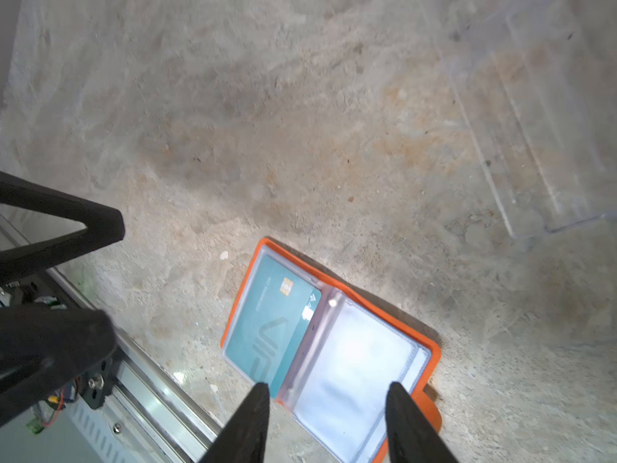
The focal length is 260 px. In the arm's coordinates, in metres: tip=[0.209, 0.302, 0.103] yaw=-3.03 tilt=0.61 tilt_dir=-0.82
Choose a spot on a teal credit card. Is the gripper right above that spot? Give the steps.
Teal credit card: at (270, 321)
Spot straight below the gripper: (368, 333)
Offset right in the image ~ -0.072 m
Offset up in the image ~ 0.002 m
Image right, in the arm's axes = (cos(yaw), sin(yaw)) = (cos(-3.03), sin(-3.03)) = (-0.994, -0.111)
Image up, in the arm's axes = (-sin(yaw), cos(yaw)) = (0.111, -0.994)
Move = offset right * image right + offset up * image up = -0.072 * (-0.994, -0.111) + 0.002 * (0.111, -0.994) = (0.072, 0.006) m
Goal = tip + move = (0.209, 0.302) + (0.072, 0.006) = (0.281, 0.308) m
Length of the move = sqrt(0.072**2 + 0.006**2) = 0.072 m
Lined up (within 0.02 m)? 0.072 >= 0.02, so no
